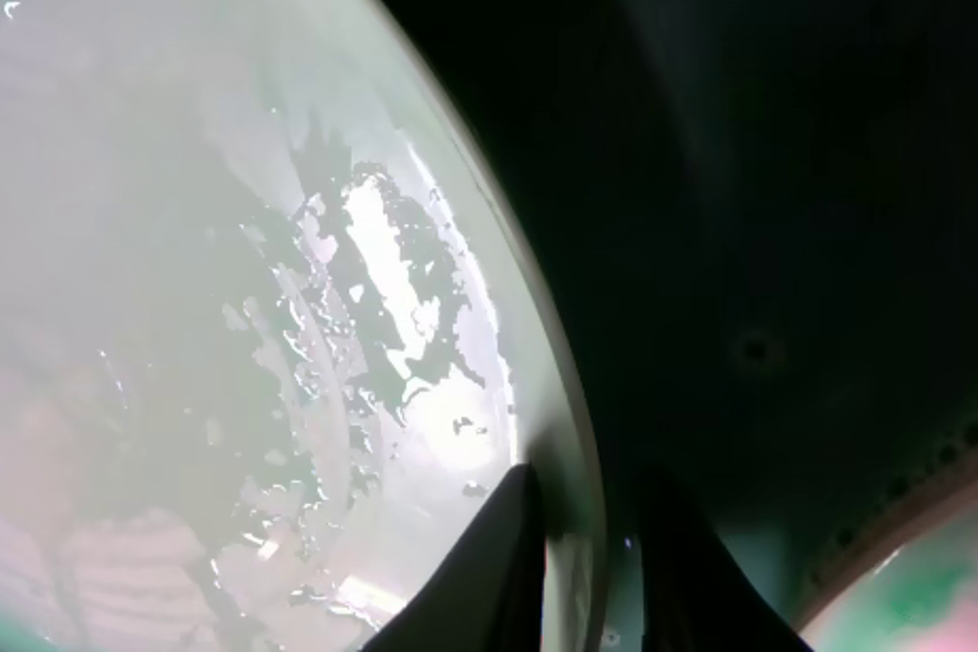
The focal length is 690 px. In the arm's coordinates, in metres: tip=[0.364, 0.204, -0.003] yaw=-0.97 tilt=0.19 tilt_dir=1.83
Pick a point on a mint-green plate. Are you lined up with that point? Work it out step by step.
Mint-green plate: at (227, 272)
Where the gripper would land: (578, 520)
Offset right in the image ≈ -0.059 m
Offset up in the image ≈ 0.027 m
Image right, in the arm's axes = (cos(yaw), sin(yaw)) = (cos(-0.97), sin(-0.97)) = (0.565, -0.825)
Image up, in the arm's axes = (-sin(yaw), cos(yaw)) = (0.825, 0.565)
Move = offset right * image right + offset up * image up = -0.059 * (0.565, -0.825) + 0.027 * (0.825, 0.565) = (-0.011, 0.064) m
Goal = tip + move = (0.364, 0.204) + (-0.011, 0.064) = (0.353, 0.268) m
Distance to move = sqrt((-0.011)^2 + 0.064^2) = 0.065 m
Lined up (within 0.02 m)? 0.065 >= 0.02, so no
